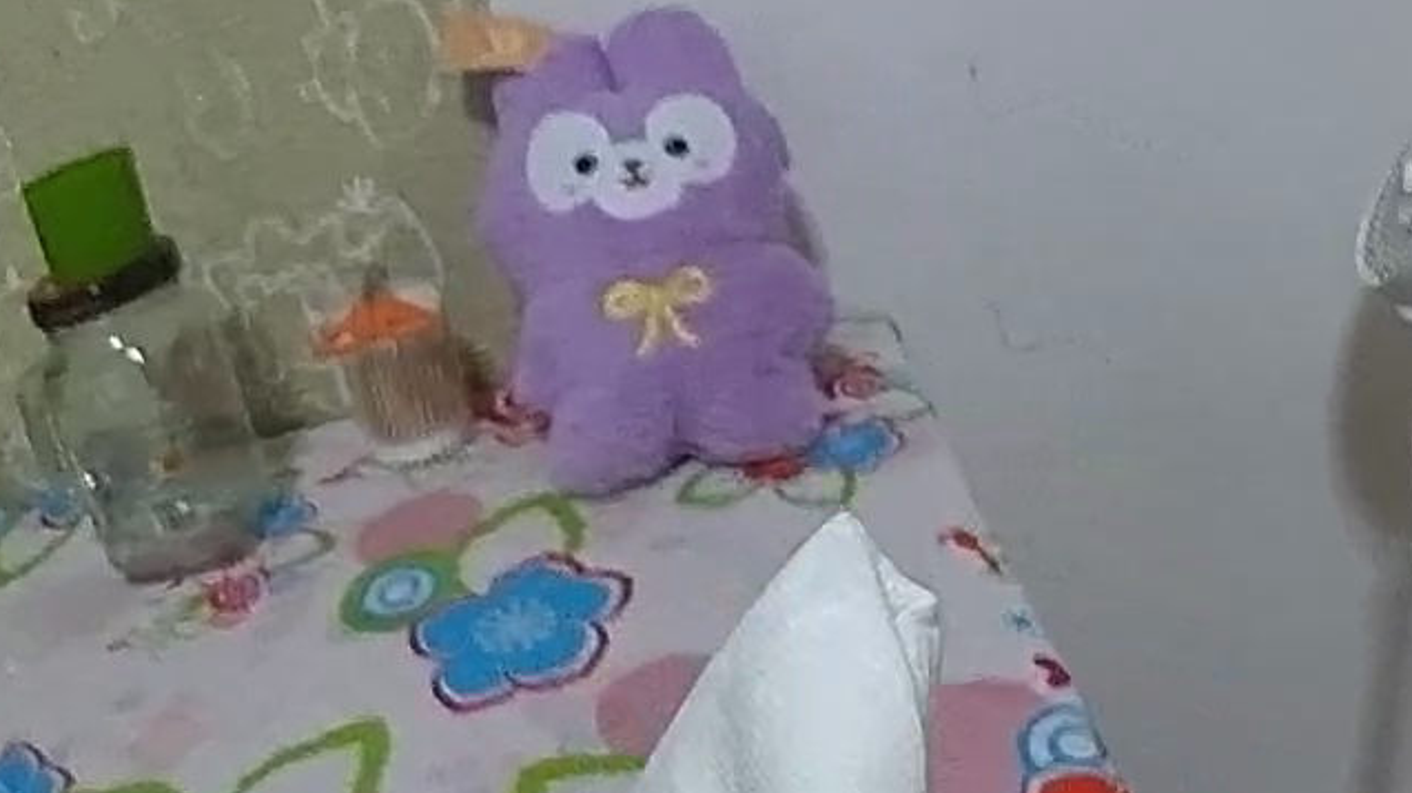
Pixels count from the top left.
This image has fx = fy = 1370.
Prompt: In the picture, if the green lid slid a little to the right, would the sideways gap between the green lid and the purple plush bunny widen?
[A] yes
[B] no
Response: [B] no

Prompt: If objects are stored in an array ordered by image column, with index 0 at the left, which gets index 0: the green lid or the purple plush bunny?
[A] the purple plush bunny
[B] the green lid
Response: [B] the green lid

